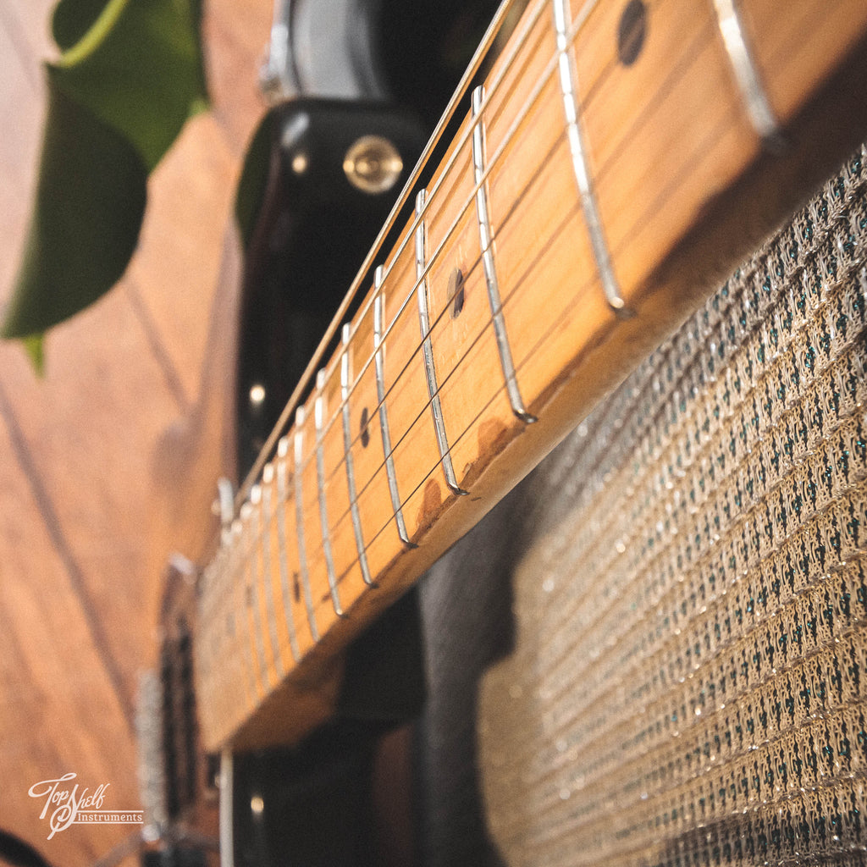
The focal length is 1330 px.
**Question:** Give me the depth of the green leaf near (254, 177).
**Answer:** 378 mm

